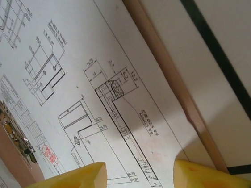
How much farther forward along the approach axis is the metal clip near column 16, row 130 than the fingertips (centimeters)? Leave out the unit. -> 9.6
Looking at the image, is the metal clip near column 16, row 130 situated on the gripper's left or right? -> left
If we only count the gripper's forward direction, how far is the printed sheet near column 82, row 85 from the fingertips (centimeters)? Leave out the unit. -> 3.2
